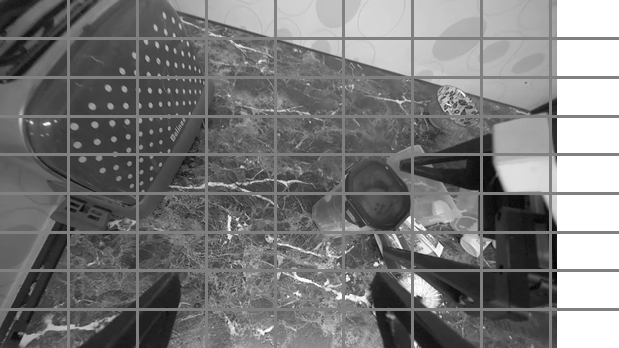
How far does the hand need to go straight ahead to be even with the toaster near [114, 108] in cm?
15.6

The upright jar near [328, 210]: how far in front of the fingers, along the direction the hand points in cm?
18.2

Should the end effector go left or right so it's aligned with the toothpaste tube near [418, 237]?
right

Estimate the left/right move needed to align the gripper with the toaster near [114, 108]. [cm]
left 17.4

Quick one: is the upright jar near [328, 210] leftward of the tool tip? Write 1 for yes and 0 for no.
0

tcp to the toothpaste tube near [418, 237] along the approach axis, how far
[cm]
18.5

